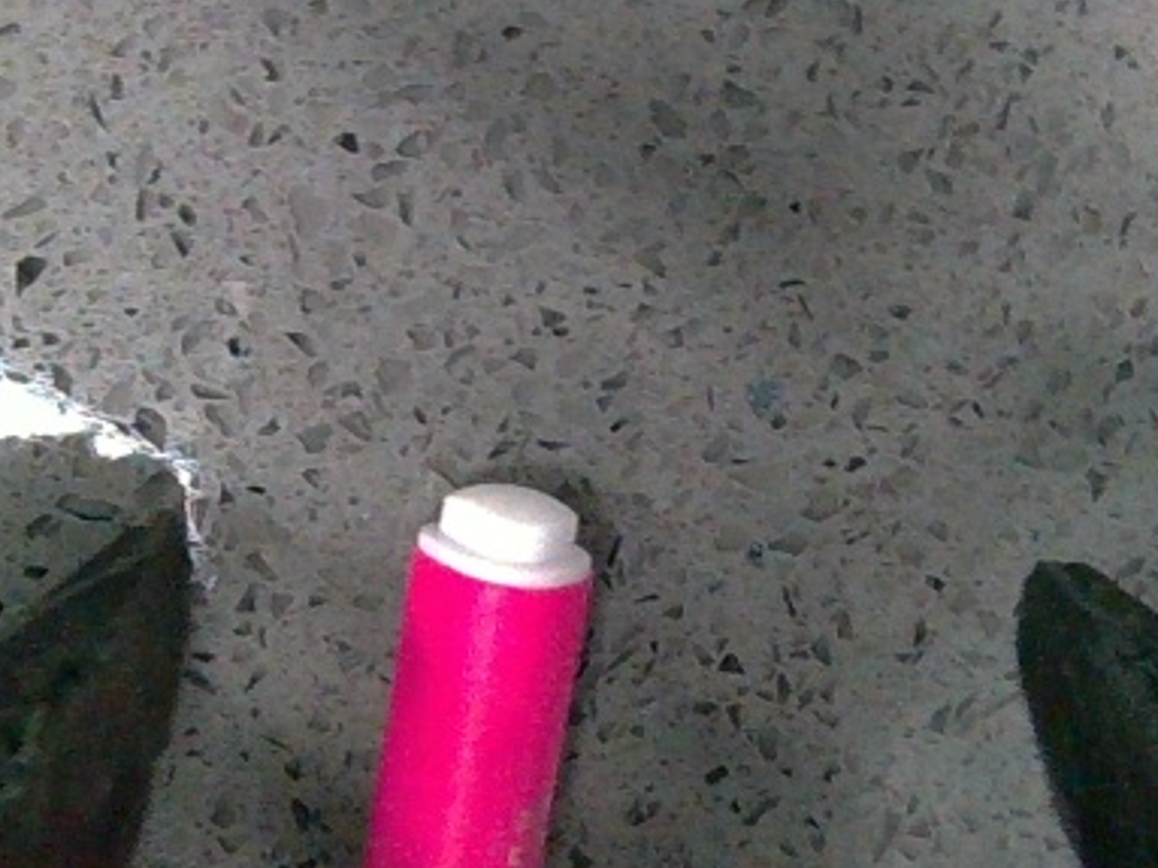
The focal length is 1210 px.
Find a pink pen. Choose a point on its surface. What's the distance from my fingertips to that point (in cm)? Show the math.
Where the fingertips would meet: at (606, 588), depth ≈ 10.0 cm
Pink pen: at (473, 772), depth ≈ 9.5 cm
Ahead = object depth - fingertip depth = 9.5 - 10.0 = -0.5 cm
Right of the fingertips ≈ -1.1 cm
Down from the fingertips ≈ 1.3 cm
Distance = sqrt(ahead^2 + right^2 + down^2) = sqrt((-0.5)^2 + (-1.1)^2 + 1.3^2) = 1.8 cm
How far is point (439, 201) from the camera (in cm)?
10.3
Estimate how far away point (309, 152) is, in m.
0.10
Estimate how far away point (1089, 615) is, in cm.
9.1
